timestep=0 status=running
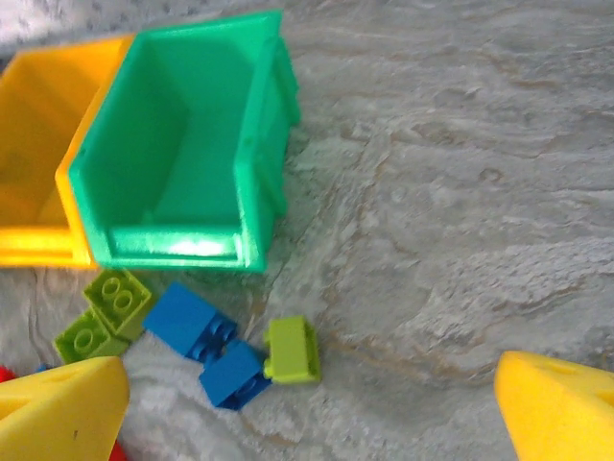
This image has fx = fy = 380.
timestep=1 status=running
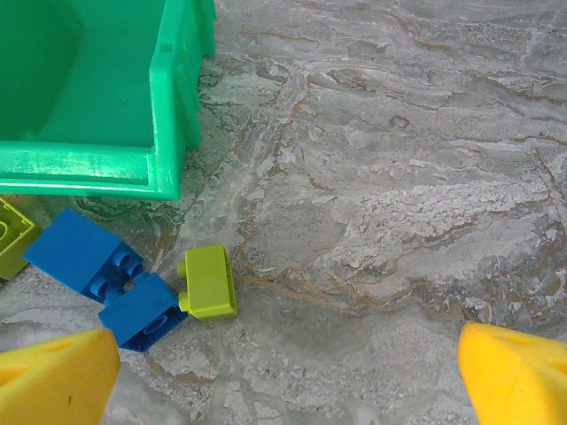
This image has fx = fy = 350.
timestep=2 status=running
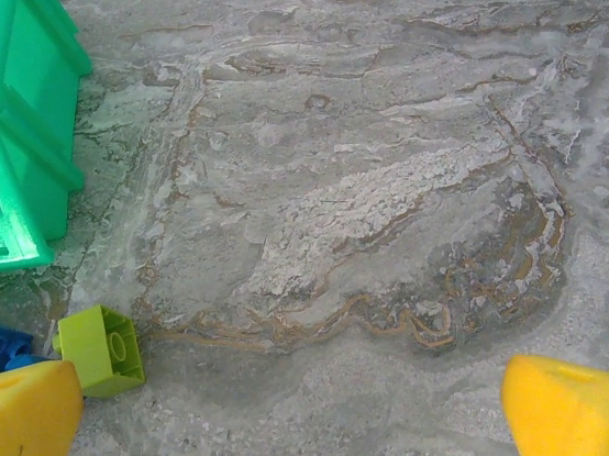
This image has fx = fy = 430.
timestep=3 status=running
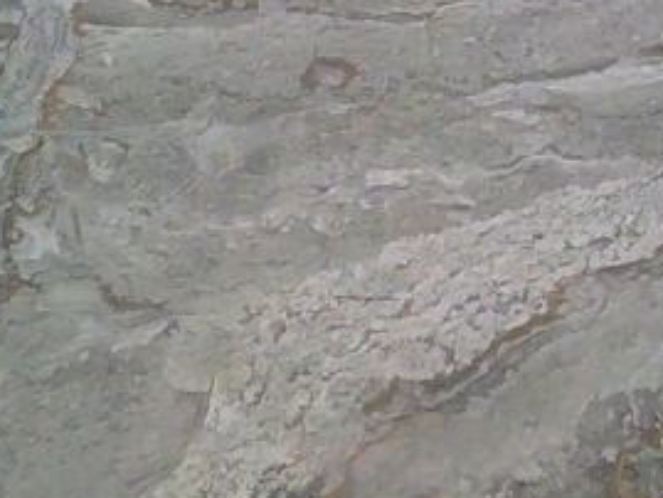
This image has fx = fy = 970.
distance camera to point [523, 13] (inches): 10
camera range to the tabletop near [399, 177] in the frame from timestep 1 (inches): 9
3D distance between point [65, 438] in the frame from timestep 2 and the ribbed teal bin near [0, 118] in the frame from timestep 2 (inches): 6
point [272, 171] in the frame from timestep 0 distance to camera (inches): 9
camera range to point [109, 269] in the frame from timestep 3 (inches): 9
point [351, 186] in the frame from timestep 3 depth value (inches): 9
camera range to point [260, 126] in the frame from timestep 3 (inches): 10
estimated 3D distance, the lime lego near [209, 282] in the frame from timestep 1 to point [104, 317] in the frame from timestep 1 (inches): 2
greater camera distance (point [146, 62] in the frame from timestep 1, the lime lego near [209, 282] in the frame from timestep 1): point [146, 62] in the frame from timestep 1
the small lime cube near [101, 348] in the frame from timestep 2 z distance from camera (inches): 7
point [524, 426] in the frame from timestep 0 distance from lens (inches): 3
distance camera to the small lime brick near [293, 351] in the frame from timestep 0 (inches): 8
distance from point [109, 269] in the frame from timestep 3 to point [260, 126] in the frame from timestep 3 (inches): 2
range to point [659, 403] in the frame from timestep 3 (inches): 8
